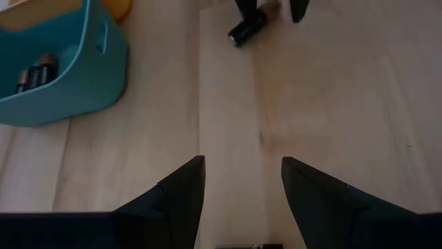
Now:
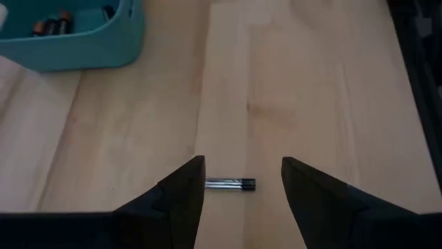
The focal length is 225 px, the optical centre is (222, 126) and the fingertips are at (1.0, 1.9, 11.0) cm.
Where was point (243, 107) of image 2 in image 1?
[255, 140]
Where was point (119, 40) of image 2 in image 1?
[92, 81]
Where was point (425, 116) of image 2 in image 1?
out of view
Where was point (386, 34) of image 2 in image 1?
out of view
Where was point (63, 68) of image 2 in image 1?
[48, 119]
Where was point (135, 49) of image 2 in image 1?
[119, 85]
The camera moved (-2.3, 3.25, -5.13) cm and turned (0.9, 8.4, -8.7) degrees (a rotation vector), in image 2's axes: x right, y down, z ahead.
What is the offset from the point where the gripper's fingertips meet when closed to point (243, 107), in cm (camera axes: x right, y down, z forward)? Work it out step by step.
Same point in image 1: (255, 140)
Lens distortion: small
Corrected for the turn = (255, 140) rotated by (-0.9, -8.4, 8.7) degrees = (219, 146)
Parallax in y = 146 - 107 = 39 px
Pixels from centre = 146 - 126 = 20 px
Depth = (focal length * move down - pixels from centre * move ahead) / parallax = (225 * 3.25 - 20 * (-5.13)) / 39 = (731.25 - (-102.6)) / 39 = 833.85 / 39 = 21.4 cm
Right of the camera = (x - centre x) * depth / focal length = (243 - 222) * 21.4 / 225 = 2.0 cm
Down from the camera = (y - centre y) * depth / focal length = (107 - 126) * 21.4 / 225 = -1.8 cm
Offset = (right, down, depth) - fingertips = (2.0, -1.8, 21.4) - (1.0, 1.9, 11.0) = (1.0, -3.7, 10.4) cm
Would the fingertips close on that exact spot? no
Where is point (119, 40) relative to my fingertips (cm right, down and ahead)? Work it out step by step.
Same point in image 1: (92, 81)
Lens distortion: small
Corrected for the turn = (92, 81) rotated by (-0.9, -8.4, 8.7) degrees = (54, 57)
Parallax in x = 54 - 119 = -65 px
Pixels from centre = 54 - 222 = -168 px
Depth = (focal length * move right - pixels from centre * move ahead) / parallax = (225 * (-2.3) - (-168) * (-5.13)) / (-65) = (-517.5 - 861.84) / (-65) = -1379.34 / (-65) = 21.2 cm
Right of the camera ≈ -9.9 cm
Down from the camera ≈ -8.2 cm
Offset = (right, down, depth) - fingertips = (-9.9, -8.2, 21.2) - (1.0, 1.9, 11.0) = (-10.9, -10.1, 10.2) cm
Would the fingertips close on that exact spot? no
